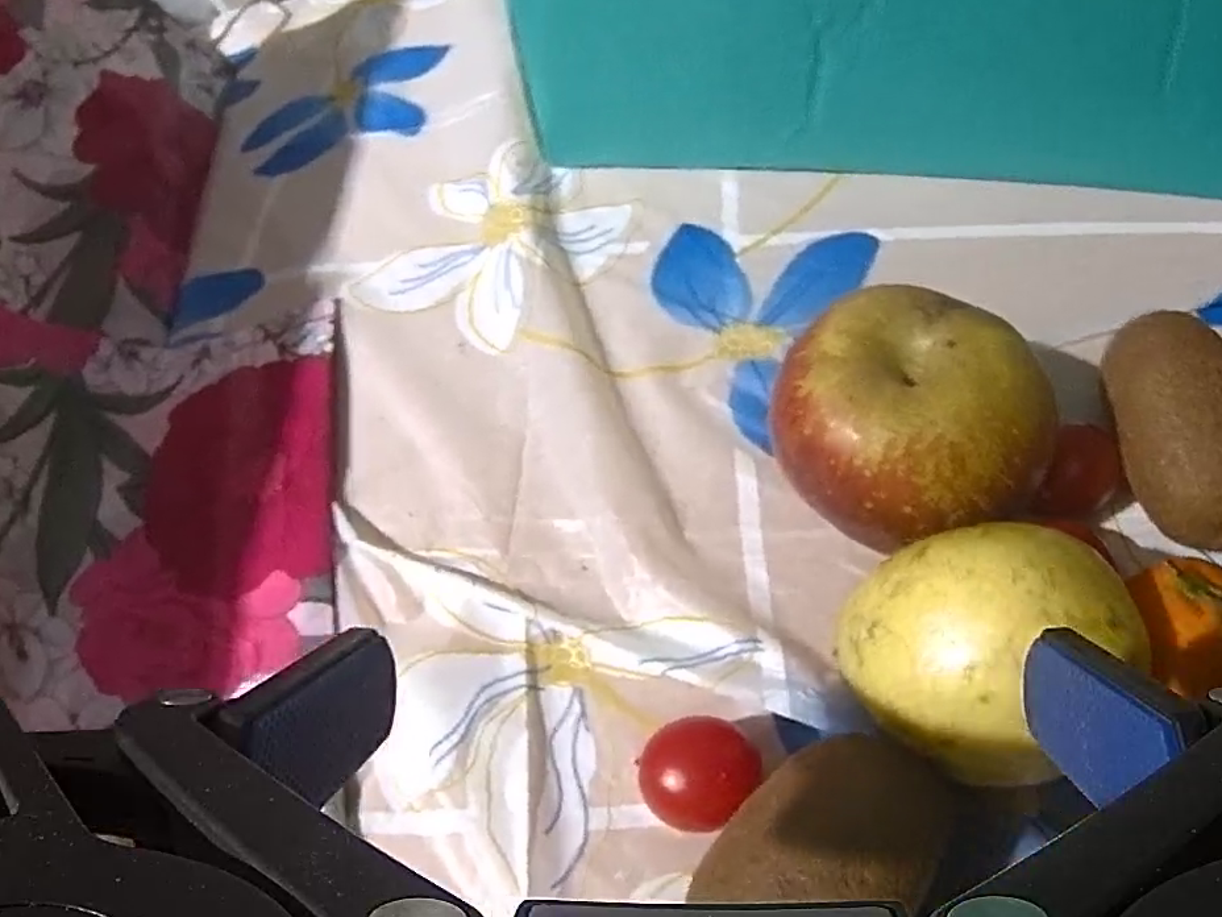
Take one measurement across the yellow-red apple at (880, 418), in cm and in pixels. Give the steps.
Real span ~ 6.7 cm
Edges: (773, 443), (1049, 379)
Span in the image = sqrt((1049 - 773)**2 + (443 - 379)**2) = 283 px
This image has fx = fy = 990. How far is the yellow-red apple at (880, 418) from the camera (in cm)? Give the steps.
Distance = focal length * real span / span in the image = 990 * 6.7 / 283 = 23.4 cm
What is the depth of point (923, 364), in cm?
22.5
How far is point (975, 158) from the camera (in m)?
0.338
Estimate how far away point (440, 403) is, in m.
0.301
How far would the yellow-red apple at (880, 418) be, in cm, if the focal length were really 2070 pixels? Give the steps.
Distance = focal length * real span / span in the image = 2070 * 6.7 / 283 = 49.0 cm
